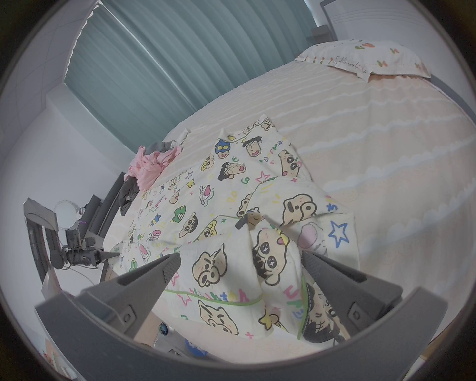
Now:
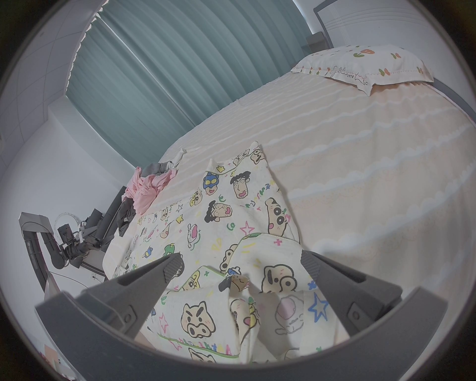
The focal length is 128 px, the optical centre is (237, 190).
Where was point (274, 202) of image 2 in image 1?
[286, 153]
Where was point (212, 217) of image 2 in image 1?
[226, 175]
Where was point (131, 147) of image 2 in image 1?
[130, 132]
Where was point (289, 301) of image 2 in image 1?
[310, 228]
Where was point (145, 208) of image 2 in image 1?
[150, 184]
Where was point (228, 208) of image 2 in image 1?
[241, 167]
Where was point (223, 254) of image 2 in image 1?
[239, 204]
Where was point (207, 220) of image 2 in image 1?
[220, 179]
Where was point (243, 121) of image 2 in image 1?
[250, 101]
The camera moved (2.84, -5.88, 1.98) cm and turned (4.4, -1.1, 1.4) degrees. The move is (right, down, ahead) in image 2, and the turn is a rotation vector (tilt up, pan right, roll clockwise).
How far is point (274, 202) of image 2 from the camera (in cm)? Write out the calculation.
In image 1: (286, 153)
Lens distortion: small
With the camera's turn undone = (286, 153) rotated by (-4.4, 1.1, -1.4) degrees = (287, 162)
Disparity in y = 162 - 202 = -40 px
Pixels from centre = 162 - 190 = -28 px
Depth = (focal length * move down - pixels from centre * move ahead) / disparity = (128 * (-5.88) - (-28) * 1.98) / (-40) = (-752.64 - (-55.44)) / (-40) = -697.2 / (-40) = 17.4 cm
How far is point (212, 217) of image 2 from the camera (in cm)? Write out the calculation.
In image 1: (226, 175)
Lens distortion: small
With the camera's turn undone = (226, 175) rotated by (-4.4, 1.1, -1.4) degrees = (228, 185)
Disparity in y = 185 - 217 = -32 px
Pixels from centre = 185 - 190 = -5 px
Depth = (focal length * move down - pixels from centre * move ahead) / disparity = (128 * (-5.88) - (-5) * 1.98) / (-32) = (-752.64 - (-9.9)) / (-32) = -742.74 / (-32) = 23.2 cm
